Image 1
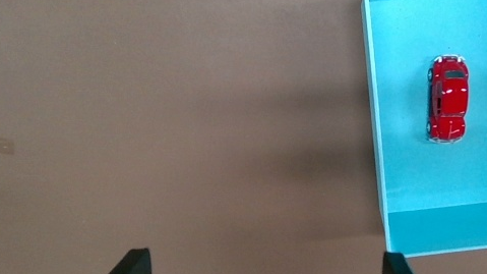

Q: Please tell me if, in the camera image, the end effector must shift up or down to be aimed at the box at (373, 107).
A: up
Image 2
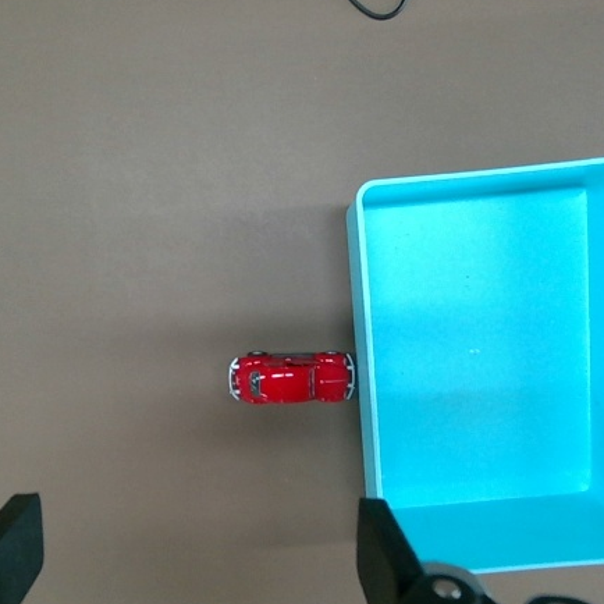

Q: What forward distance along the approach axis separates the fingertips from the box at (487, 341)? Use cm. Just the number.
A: 34.4
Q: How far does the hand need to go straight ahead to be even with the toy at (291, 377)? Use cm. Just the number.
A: 29.8
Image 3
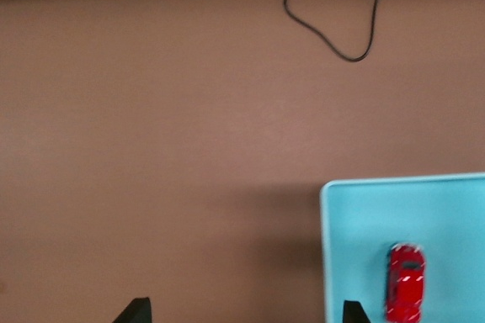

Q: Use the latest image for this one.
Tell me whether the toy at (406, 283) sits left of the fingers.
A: no
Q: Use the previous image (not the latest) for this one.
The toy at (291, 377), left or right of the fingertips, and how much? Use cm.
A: 5.8 right
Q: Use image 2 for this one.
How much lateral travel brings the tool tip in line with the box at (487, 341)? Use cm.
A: 24.9 right
